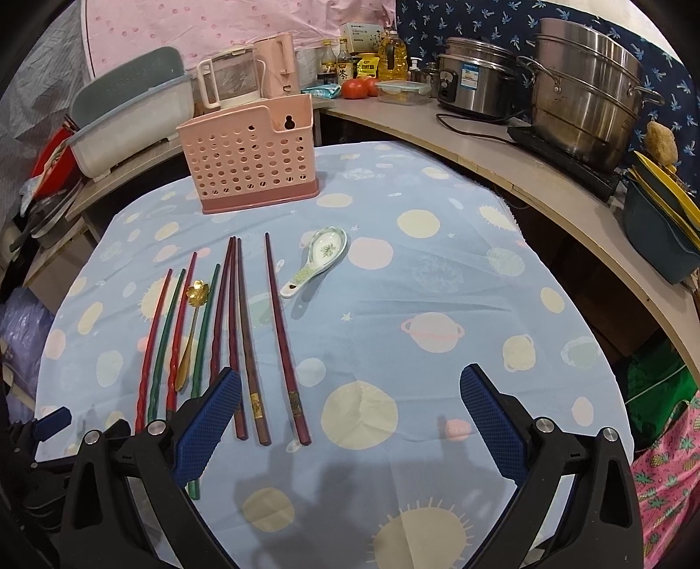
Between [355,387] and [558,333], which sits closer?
[355,387]

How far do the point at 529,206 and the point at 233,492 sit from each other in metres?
0.518

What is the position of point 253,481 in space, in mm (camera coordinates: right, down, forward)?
(-67, 127, 144)

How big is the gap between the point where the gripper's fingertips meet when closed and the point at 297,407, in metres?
0.077

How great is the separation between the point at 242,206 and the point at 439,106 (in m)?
0.756

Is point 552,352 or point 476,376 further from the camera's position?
point 552,352

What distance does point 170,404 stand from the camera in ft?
0.573

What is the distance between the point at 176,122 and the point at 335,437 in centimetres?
81.8

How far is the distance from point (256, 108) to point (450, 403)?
36.8cm

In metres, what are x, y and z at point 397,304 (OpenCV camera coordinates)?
(0.041, 0.009, 0.241)

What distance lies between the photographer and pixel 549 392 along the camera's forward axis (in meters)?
0.175

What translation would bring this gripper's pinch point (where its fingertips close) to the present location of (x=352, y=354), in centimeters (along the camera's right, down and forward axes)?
(-0.1, 1.0, 8.1)

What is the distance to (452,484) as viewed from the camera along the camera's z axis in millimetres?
140

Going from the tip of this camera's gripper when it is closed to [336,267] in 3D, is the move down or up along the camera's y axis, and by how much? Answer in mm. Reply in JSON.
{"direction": "up", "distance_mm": 64}

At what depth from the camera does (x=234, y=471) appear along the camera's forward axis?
0.148 metres

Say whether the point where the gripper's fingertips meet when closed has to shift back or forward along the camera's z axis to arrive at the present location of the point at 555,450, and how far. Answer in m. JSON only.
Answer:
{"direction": "back", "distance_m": 0.079}

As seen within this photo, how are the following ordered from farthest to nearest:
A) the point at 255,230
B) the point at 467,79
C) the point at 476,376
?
1. the point at 467,79
2. the point at 255,230
3. the point at 476,376

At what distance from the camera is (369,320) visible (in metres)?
0.231

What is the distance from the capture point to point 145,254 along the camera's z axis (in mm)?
309

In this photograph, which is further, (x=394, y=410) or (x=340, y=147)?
(x=340, y=147)

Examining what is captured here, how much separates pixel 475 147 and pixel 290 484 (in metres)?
0.592

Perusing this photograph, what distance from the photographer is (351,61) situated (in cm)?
78.7

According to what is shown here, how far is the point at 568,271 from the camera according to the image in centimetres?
42.2

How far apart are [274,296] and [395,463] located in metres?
0.177

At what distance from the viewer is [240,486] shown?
0.140 metres

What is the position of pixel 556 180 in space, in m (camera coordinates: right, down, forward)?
(0.395, -0.221, 0.380)

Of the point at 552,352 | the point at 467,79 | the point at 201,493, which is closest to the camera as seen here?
the point at 201,493
